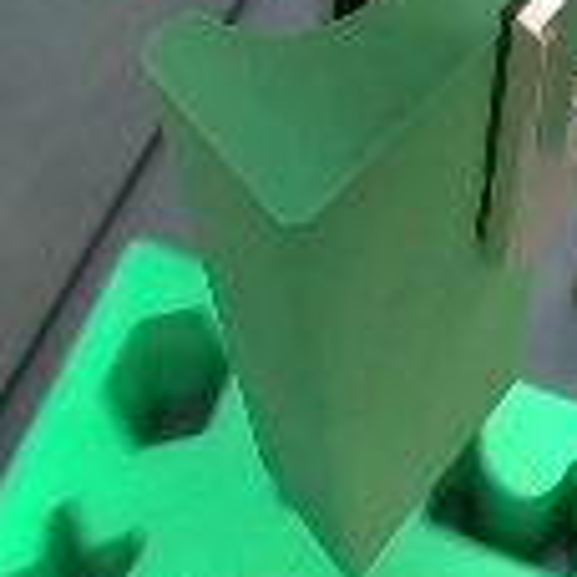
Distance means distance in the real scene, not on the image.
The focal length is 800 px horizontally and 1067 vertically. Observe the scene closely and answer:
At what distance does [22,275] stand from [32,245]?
0.042ft

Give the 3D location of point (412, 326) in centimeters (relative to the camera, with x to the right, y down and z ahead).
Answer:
(2.1, 0.5, 13.4)

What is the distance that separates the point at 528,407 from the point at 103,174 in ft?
0.83

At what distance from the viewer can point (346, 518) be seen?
6.19 inches

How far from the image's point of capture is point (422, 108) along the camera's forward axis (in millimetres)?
105

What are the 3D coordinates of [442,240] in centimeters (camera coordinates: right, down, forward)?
(2.5, -0.6, 12.7)

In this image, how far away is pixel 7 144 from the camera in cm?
40.6

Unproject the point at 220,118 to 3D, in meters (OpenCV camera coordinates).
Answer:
(-0.009, -0.017, 0.108)

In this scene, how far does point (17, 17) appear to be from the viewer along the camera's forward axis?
413mm

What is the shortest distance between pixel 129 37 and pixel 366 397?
366mm

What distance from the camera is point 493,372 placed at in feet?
0.58

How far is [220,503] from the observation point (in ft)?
1.00

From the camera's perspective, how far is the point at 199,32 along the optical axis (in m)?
0.12

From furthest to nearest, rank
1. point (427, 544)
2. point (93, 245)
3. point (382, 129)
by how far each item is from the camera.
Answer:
point (93, 245) → point (427, 544) → point (382, 129)

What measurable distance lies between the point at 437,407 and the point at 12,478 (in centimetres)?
21.2

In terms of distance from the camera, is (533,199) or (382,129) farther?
(533,199)

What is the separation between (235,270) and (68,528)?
221 millimetres

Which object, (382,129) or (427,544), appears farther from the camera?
(427,544)

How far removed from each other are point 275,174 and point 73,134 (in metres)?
0.35

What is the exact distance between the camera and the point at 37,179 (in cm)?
41.6

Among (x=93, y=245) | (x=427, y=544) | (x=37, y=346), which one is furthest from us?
(x=93, y=245)

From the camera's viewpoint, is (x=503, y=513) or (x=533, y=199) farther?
(x=503, y=513)

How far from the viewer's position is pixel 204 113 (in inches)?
4.28
